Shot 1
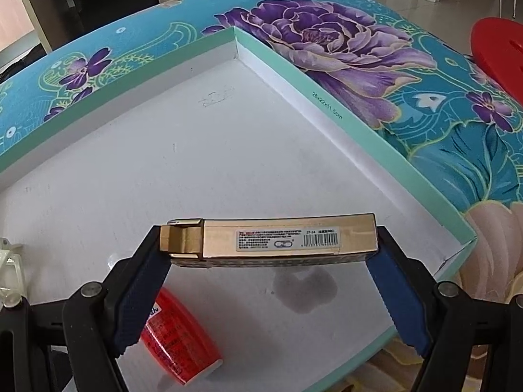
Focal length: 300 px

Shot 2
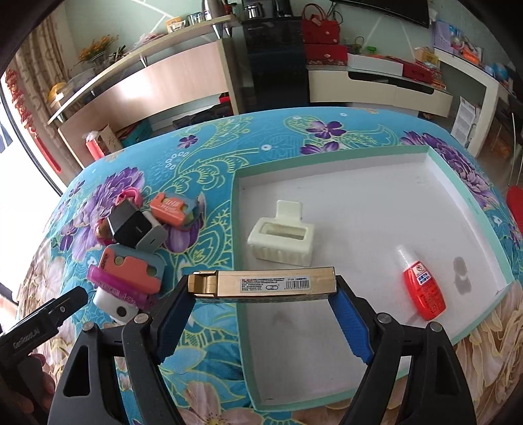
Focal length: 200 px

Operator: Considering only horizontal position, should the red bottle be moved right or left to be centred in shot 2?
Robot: left
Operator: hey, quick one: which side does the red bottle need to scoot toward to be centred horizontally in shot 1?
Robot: right
